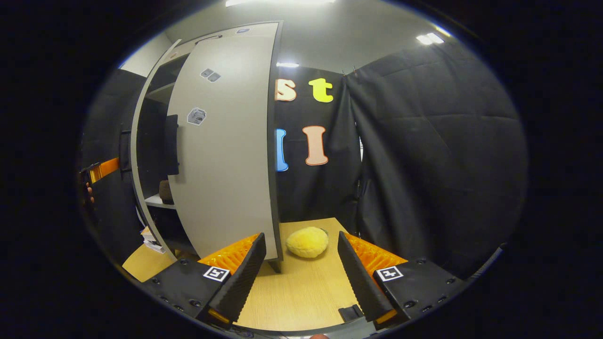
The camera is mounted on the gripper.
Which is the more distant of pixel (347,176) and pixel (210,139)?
pixel (347,176)
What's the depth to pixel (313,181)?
101.3 centimetres
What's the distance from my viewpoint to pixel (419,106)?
49.2 centimetres
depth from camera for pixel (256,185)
31.3 centimetres
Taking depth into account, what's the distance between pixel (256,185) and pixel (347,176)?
83.0 centimetres
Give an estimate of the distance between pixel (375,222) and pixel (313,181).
52.1 centimetres
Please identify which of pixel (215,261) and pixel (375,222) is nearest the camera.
pixel (215,261)
